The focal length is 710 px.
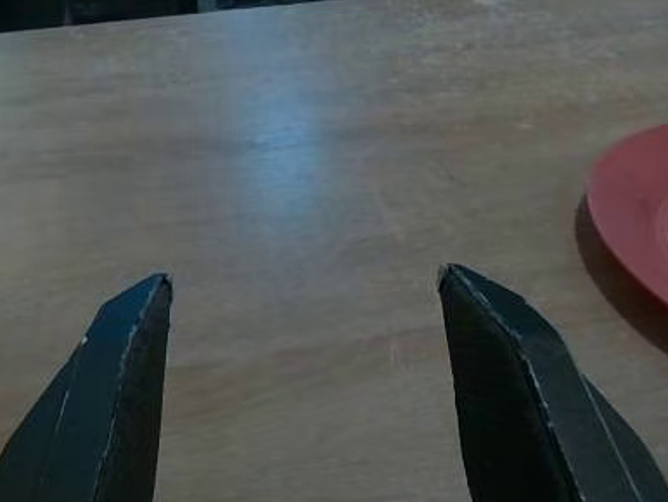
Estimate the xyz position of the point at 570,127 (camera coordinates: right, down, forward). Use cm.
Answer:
(14.3, -7.6, 45.1)

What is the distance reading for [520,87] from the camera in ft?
1.621

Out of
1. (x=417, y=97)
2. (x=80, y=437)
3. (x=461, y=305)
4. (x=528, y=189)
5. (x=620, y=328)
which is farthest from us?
(x=417, y=97)

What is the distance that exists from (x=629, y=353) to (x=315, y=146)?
8.18 inches

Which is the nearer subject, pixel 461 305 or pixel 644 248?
pixel 461 305

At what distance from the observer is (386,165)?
1.358 ft

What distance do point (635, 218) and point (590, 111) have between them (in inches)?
5.20

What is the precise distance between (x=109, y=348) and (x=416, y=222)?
0.969 feet

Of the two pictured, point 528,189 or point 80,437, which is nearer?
point 80,437

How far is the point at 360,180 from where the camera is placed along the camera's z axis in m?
0.402

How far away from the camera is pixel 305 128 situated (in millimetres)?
446

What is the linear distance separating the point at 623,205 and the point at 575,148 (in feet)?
0.247

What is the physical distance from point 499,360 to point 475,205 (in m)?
0.302

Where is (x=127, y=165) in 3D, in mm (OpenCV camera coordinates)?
(-122, -51, 412)

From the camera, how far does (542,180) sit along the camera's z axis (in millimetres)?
403

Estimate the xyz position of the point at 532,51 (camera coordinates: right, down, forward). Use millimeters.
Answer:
(146, -149, 542)

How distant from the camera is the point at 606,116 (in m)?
0.462

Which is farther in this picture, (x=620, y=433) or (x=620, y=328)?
(x=620, y=328)

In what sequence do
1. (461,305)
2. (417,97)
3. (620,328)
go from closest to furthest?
(461,305) < (620,328) < (417,97)

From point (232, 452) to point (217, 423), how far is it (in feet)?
0.049

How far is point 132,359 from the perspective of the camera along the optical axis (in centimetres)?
8.5

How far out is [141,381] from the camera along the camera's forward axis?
86 mm

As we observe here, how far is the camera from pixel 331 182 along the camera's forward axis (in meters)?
0.400
